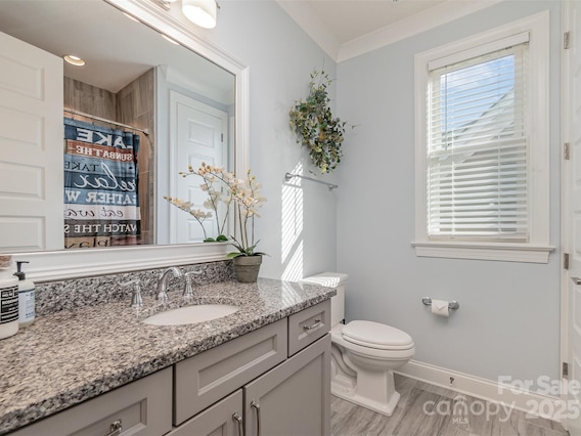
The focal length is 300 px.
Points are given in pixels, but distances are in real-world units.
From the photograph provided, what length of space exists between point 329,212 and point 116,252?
1767 mm

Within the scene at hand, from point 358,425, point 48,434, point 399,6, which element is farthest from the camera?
point 399,6

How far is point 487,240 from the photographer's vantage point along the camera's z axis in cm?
205

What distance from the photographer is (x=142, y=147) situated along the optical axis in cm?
119

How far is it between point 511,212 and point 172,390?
2167 mm

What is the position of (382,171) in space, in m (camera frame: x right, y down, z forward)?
(0.72, -0.37, 2.41)

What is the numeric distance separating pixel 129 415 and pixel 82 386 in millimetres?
152

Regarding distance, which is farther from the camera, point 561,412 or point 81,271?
point 561,412

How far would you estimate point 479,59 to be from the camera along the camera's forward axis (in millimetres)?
2099

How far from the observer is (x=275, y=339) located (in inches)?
39.3

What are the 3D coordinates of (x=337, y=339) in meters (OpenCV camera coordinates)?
(0.31, 0.81, 2.01)

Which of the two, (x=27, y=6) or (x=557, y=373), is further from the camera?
(x=557, y=373)

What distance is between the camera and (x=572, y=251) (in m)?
1.68

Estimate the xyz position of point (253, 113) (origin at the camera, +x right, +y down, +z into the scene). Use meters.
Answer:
(-0.22, -0.62, 1.74)

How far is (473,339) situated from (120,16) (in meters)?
2.65

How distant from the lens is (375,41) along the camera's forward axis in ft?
7.97

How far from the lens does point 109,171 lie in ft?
3.55

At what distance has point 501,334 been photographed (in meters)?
1.98

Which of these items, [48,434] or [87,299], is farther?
[87,299]

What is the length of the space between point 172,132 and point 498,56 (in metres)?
2.15

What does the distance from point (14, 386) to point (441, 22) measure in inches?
113

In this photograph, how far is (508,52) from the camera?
1997 mm

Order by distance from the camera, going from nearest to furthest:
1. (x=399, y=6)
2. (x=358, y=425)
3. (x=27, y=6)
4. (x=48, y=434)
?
(x=48, y=434), (x=27, y=6), (x=358, y=425), (x=399, y=6)
